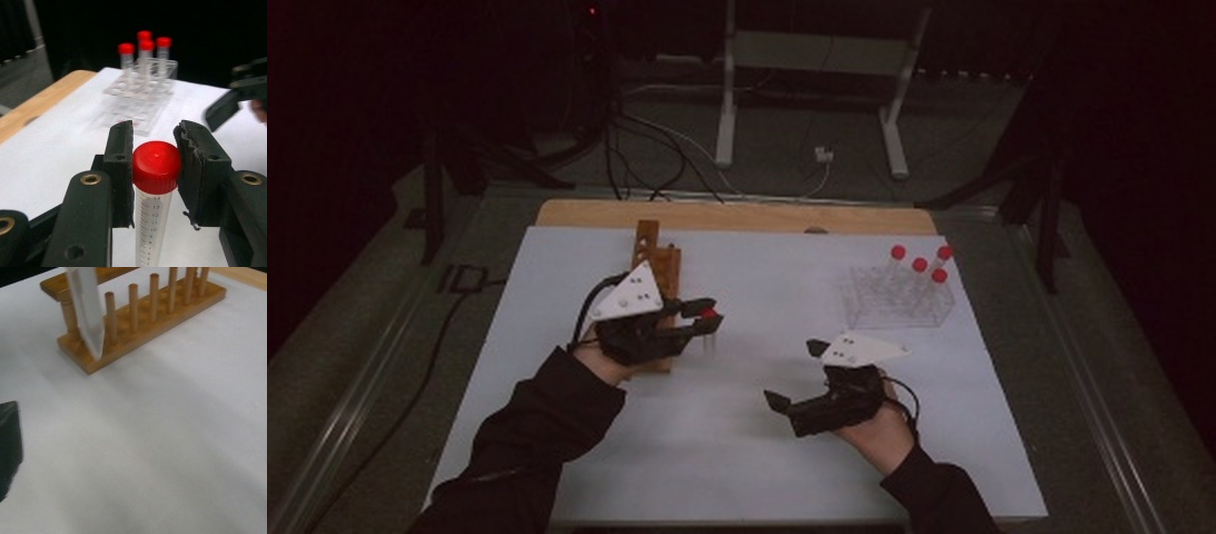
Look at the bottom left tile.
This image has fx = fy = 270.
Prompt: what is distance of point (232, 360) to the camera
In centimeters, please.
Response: About 29.9 cm

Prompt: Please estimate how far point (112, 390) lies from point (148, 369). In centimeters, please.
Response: About 4.8 cm

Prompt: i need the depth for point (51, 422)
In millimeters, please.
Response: About 250 mm

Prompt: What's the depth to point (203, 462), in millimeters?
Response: About 219 mm

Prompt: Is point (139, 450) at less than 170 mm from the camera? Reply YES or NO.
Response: NO

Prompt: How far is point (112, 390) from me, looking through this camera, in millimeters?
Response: About 275 mm

